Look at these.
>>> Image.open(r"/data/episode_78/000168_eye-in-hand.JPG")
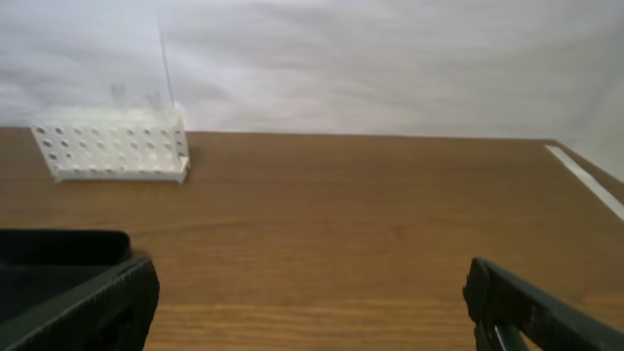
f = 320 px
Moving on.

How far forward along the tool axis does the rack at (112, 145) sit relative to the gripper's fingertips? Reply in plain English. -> It's 295mm.
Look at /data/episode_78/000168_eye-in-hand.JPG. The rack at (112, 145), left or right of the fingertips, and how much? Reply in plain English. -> Around 289mm left.
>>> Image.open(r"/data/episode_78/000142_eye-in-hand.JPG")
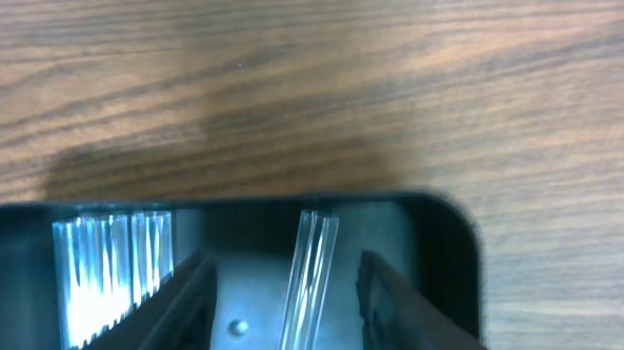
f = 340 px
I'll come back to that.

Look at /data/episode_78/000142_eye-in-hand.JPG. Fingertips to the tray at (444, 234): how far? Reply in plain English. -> The tray at (444, 234) is 73mm away.
